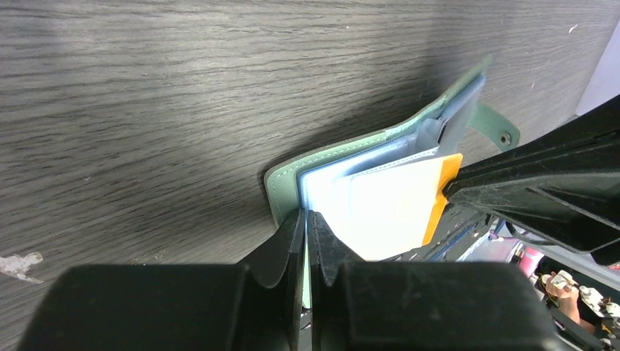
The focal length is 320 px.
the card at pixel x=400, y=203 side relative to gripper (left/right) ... Right
